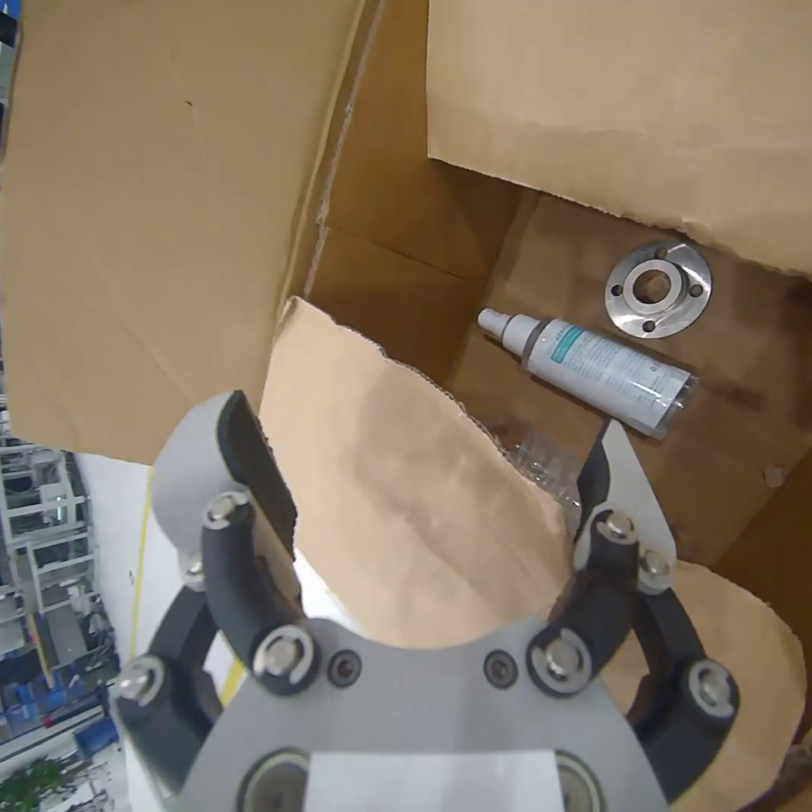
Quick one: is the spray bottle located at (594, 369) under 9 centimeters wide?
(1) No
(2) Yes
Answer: 2
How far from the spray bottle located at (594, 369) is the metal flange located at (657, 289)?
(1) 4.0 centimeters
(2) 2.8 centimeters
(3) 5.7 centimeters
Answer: 3
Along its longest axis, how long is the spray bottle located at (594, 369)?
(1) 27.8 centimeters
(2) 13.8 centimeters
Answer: 2
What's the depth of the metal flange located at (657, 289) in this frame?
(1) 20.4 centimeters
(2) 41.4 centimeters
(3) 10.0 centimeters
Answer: 1
